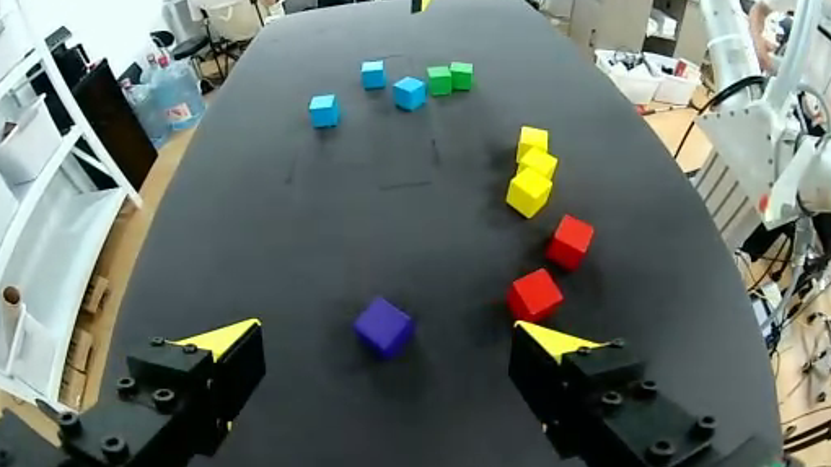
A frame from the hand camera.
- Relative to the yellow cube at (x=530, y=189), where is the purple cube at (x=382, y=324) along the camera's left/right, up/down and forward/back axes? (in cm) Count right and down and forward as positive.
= (-13.4, +9.6, -6.5)
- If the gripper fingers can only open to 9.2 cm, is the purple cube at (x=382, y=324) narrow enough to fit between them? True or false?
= true
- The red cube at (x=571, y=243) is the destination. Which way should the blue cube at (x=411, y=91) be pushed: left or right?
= right
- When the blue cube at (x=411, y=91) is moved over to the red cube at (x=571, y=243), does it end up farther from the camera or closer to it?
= closer
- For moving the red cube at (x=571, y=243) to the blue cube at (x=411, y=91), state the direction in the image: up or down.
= up
